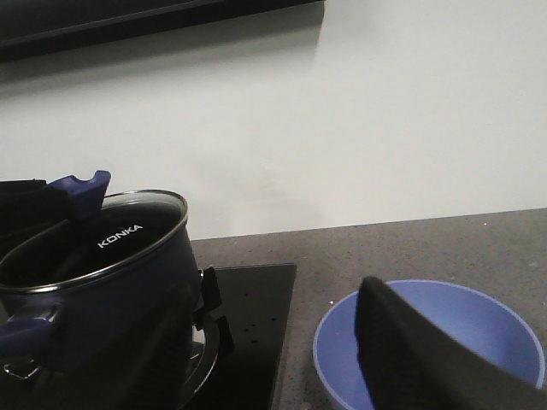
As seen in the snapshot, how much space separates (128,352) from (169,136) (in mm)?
545

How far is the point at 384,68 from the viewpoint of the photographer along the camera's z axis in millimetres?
521

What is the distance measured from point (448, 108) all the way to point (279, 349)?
1.175 feet

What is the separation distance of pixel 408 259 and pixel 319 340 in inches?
9.55

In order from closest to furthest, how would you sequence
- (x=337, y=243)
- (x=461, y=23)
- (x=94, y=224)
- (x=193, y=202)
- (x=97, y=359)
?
1. (x=97, y=359)
2. (x=94, y=224)
3. (x=461, y=23)
4. (x=337, y=243)
5. (x=193, y=202)

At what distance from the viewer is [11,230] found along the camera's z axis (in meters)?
0.297

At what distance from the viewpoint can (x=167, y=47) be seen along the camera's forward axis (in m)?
0.546

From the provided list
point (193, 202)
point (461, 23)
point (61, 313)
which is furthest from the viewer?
point (193, 202)

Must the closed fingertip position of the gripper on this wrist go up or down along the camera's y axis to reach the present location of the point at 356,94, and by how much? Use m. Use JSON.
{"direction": "up", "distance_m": 0.162}

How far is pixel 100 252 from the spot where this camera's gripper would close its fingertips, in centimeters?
24.1

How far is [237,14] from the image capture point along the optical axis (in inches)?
18.10

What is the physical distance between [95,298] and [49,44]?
0.353 m

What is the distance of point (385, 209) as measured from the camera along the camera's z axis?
1.966 feet

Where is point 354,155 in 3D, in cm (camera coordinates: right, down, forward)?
(10.6, -5.5, 57.1)

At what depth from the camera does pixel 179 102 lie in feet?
1.884

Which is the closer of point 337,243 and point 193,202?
point 337,243

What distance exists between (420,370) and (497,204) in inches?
22.48

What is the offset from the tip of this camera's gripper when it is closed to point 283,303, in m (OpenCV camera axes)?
(0.006, 0.089, 0.353)

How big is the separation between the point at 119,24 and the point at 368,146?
1.115ft

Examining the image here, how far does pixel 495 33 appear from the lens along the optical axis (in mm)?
489

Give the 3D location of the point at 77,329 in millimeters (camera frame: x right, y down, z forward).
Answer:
(-145, 97, 307)

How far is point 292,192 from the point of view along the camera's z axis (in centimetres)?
60.7

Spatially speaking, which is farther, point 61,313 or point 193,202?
point 193,202

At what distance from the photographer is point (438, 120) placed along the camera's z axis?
0.537 m

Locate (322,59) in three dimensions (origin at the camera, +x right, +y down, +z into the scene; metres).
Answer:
(0.057, -0.171, 0.526)

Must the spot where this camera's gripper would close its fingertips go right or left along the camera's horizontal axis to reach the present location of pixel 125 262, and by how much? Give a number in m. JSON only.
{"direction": "left", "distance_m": 0.112}

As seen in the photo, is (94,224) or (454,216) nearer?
(94,224)
